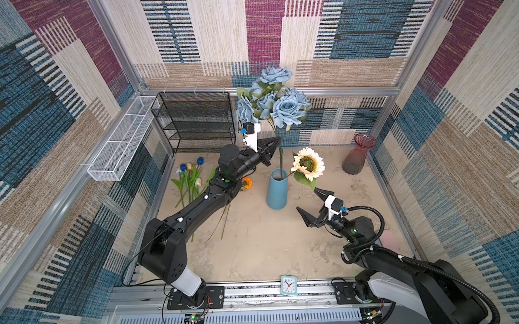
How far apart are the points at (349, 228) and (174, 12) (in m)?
0.956
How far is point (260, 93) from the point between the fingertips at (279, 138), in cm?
16.4
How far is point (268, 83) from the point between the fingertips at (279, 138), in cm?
18.4
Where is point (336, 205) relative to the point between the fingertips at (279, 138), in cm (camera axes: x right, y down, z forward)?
16.2, 21.8, -9.4
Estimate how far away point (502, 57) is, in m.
0.566
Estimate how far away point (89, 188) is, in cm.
67.6
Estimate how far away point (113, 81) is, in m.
0.801
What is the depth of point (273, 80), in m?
0.587
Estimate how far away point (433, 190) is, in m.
0.807
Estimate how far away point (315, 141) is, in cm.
126.6
